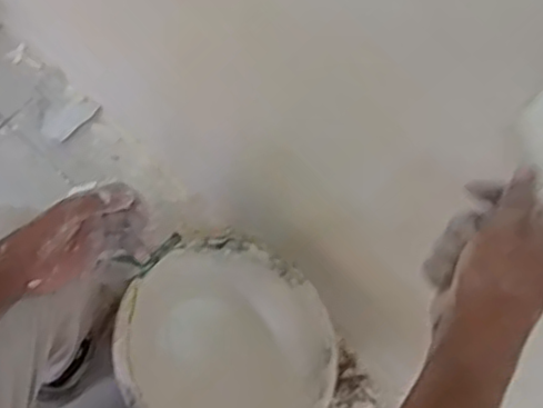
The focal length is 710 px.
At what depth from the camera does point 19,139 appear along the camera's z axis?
1.22 m

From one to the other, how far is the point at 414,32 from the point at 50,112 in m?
0.64

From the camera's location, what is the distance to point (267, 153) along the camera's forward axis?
1.28m

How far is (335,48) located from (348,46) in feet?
0.07

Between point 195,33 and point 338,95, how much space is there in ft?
0.87

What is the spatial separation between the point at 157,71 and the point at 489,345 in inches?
36.64

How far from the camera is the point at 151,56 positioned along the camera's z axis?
4.043 feet

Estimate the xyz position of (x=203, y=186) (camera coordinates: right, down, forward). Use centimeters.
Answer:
(-12.3, -3.2, 128.4)

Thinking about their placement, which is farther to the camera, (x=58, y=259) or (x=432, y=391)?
(x=58, y=259)

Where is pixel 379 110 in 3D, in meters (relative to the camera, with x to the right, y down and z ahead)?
(0.174, -0.160, 1.252)

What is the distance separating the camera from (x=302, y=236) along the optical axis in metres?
1.30

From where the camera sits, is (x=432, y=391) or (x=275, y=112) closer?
(x=432, y=391)

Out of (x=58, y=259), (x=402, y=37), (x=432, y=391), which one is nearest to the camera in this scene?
(x=432, y=391)

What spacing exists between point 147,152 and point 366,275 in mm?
426

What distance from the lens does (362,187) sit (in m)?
1.27

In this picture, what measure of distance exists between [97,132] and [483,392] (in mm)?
958

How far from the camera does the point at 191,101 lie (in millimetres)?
1258

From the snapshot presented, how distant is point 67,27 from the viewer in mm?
1194

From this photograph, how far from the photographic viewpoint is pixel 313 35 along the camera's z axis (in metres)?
1.23

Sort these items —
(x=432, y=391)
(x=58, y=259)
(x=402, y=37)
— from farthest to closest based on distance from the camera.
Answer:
1. (x=402, y=37)
2. (x=58, y=259)
3. (x=432, y=391)

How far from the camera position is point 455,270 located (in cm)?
45.3

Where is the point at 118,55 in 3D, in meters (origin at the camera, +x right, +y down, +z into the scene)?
(-0.271, -0.266, 1.229)
